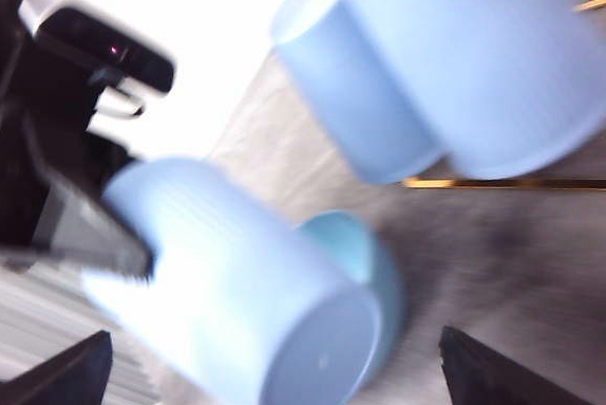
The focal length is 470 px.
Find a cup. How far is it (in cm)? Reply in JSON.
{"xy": [245, 306], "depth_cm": 14.3}
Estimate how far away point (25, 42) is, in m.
0.217
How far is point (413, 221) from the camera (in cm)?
32.3
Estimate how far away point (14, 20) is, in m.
0.222
